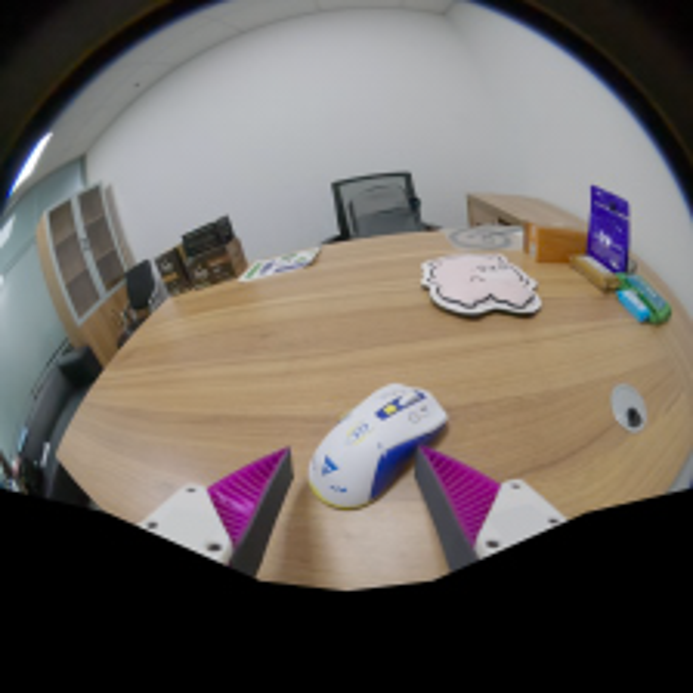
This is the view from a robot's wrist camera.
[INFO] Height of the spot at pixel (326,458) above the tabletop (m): 0.030
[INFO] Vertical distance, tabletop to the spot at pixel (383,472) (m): 0.022
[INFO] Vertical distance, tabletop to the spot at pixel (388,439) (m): 0.036
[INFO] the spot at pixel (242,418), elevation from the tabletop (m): 0.000
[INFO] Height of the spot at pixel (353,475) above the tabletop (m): 0.026
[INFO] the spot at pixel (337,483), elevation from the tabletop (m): 0.021
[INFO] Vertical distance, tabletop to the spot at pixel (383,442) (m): 0.037
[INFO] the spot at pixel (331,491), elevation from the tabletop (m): 0.016
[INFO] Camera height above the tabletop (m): 0.198
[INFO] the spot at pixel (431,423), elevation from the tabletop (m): 0.026
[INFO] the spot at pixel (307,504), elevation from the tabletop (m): 0.000
